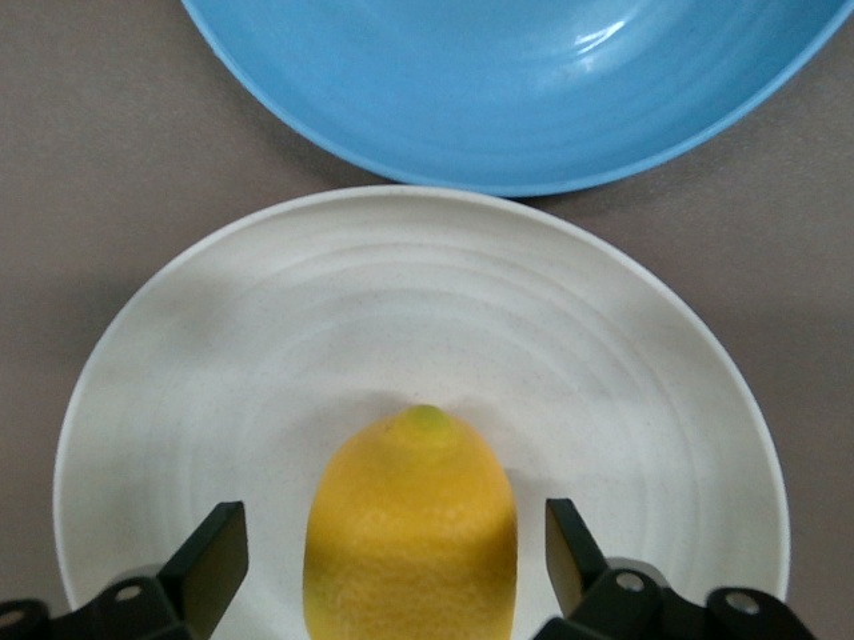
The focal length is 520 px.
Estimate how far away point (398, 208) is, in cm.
13.8
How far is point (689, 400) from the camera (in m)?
0.148
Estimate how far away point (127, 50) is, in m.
0.166
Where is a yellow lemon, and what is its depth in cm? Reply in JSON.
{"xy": [410, 527], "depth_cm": 13.3}
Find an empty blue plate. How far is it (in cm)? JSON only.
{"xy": [535, 79], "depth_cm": 15.0}
